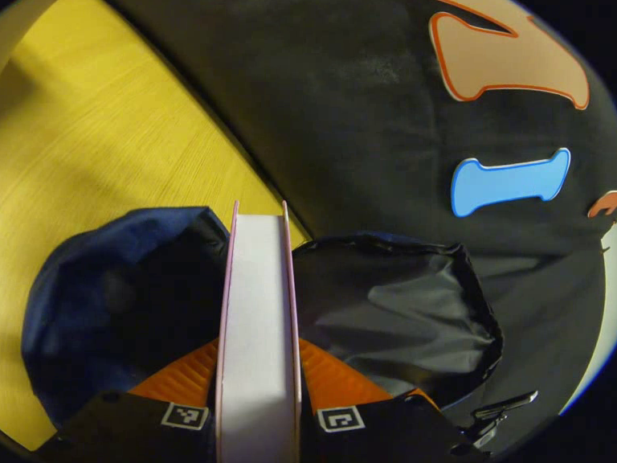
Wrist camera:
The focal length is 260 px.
**Question:** Which is closer to the camera if you compare the point at x=202, y=412 and the yellow wooden table at pixel x=71, y=141? Format: JSON
**Answer:** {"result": "point at x=202, y=412"}

**Question:** Who's closer to the camera, the book at pixel x=259, y=278 or the point at x=402, y=112? Format: JSON
**Answer:** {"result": "book at pixel x=259, y=278"}

**Question:** Which of the two, the point at x=397, y=260 or the point at x=385, y=133, is further from the camera? Format: JSON
**Answer:** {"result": "point at x=385, y=133"}

**Question:** How far into the scene is the point at x=331, y=64, counting from the camera? (Unit: mm) Format: JSON
**Answer:** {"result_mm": 227}

**Question:** What is the distance between the camera and the point at x=139, y=92? (Unit: mm) Format: JSON
**Answer:** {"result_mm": 228}

**Question:** what is distance of the point at x=133, y=111 to the camera
(Unit: mm) Format: JSON
**Answer:** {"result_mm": 228}

